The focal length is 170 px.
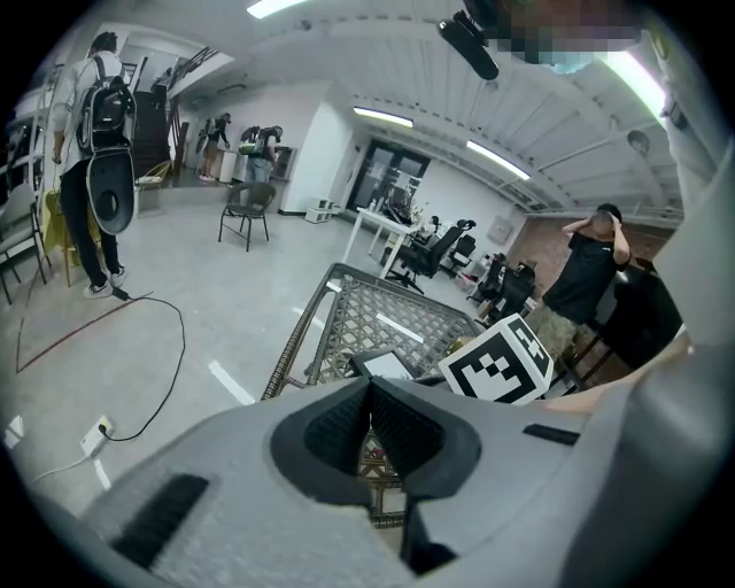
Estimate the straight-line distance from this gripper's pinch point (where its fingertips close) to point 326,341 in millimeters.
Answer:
225

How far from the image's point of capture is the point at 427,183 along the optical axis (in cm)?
397.9

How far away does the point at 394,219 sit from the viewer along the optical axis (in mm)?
1993

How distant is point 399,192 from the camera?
4.173 m

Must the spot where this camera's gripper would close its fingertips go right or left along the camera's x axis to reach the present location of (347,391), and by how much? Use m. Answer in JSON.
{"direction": "left", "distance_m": 0.018}

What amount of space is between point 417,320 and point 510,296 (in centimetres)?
197.0

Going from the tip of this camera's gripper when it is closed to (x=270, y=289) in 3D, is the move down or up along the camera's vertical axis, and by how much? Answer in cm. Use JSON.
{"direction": "up", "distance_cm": 7.8}

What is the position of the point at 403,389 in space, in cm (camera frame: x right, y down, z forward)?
(1.9, 5.1, 8.3)

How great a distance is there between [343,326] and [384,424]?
291 mm

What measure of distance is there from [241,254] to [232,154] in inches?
130.68

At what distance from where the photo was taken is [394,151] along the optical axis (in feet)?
13.298

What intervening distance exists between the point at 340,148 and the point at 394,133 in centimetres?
150.2

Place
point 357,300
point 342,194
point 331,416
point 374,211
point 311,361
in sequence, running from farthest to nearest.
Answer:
point 342,194 > point 374,211 > point 357,300 > point 311,361 > point 331,416

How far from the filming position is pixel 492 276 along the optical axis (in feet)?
9.082

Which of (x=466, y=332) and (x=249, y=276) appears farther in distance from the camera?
(x=249, y=276)

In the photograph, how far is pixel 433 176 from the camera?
3868 mm

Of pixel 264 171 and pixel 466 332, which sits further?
pixel 264 171

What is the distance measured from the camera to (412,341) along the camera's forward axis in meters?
0.421

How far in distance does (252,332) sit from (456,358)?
1125 millimetres

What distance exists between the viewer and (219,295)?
1.012 m

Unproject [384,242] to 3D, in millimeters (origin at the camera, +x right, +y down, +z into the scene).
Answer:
(405, -1185, 3989)

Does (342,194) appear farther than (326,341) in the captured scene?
Yes

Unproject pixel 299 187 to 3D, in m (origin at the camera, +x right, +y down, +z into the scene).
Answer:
(-1.350, -2.102, 3.020)

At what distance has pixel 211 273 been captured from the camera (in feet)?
3.692

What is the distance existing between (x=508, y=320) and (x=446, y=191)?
16.436 ft

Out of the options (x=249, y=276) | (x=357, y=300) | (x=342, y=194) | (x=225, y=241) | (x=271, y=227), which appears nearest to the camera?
(x=357, y=300)

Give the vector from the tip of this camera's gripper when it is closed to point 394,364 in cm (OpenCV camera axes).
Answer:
(4.3, 8.0, 19.5)
